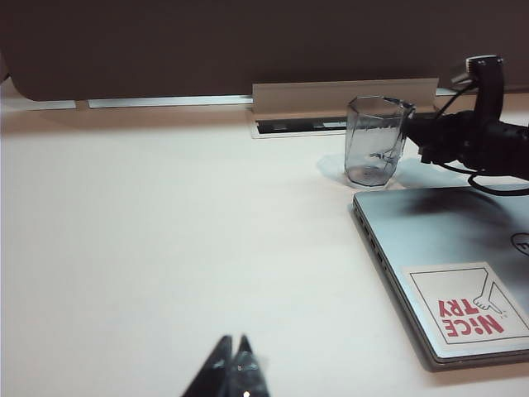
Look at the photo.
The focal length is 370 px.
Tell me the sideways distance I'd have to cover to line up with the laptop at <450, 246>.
right 19.5 centimeters
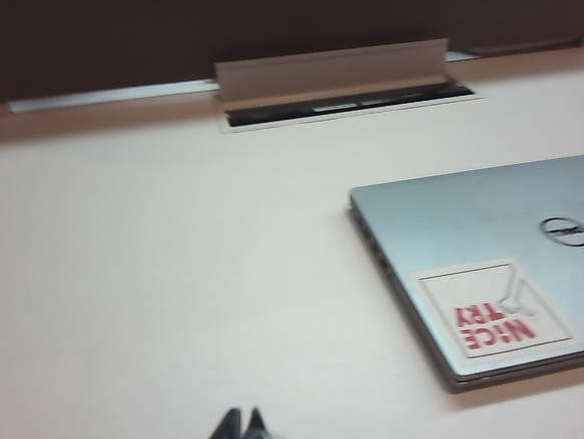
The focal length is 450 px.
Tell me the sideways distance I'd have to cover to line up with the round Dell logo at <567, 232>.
right 24.9 centimeters
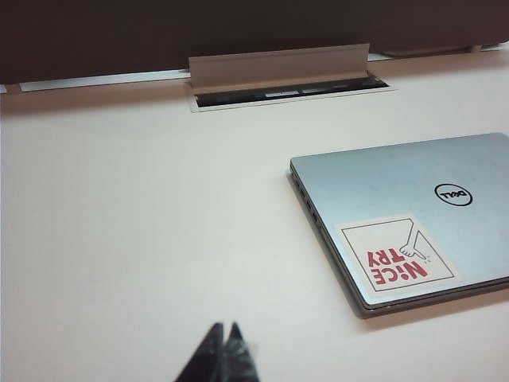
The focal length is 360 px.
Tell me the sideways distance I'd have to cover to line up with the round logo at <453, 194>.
right 22.6 centimeters
